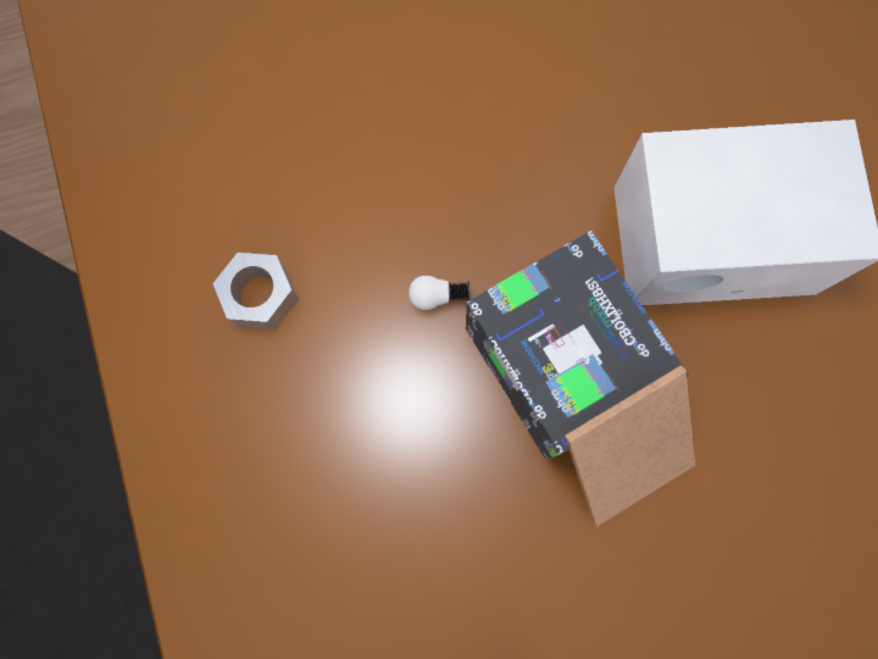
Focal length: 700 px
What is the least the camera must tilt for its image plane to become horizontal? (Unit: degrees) 13
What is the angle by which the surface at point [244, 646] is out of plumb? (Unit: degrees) 90
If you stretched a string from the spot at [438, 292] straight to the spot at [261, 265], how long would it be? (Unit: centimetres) 10.0
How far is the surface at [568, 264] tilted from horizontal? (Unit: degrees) 0
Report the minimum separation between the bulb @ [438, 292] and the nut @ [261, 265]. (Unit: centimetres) 6.5
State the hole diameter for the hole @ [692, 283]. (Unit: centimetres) 3.0
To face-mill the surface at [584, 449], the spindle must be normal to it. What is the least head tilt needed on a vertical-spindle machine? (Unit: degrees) 56
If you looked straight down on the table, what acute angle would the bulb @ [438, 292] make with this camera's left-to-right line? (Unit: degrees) 2
